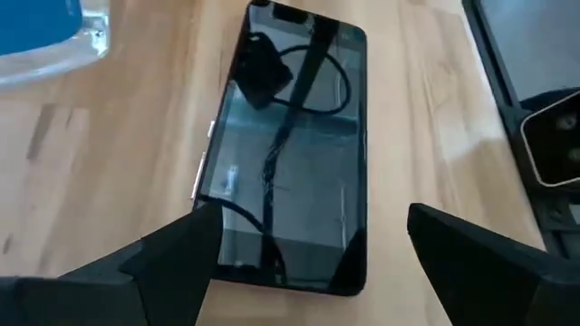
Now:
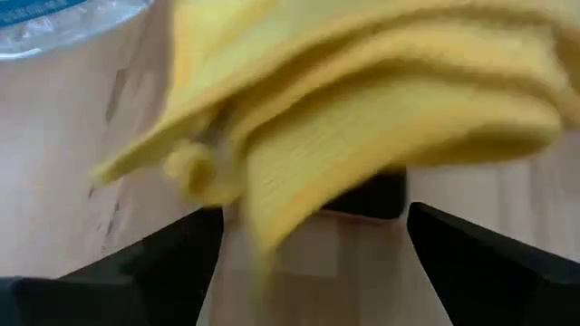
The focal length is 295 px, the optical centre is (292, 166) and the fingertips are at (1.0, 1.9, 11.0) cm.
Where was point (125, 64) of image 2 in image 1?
[51, 99]
